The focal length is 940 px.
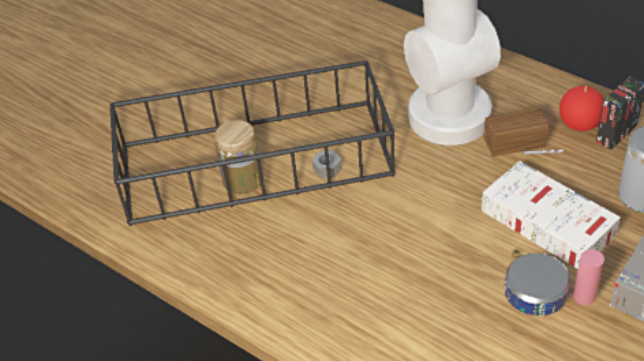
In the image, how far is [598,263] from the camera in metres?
1.162

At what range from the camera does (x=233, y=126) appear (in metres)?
1.363

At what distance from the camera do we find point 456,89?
140.2 centimetres

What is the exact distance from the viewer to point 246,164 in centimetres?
136.1

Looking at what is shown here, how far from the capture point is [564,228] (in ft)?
4.135

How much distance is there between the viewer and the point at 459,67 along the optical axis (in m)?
1.356

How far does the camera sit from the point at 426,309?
1.228m

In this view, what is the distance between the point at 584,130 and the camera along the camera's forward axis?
4.688ft
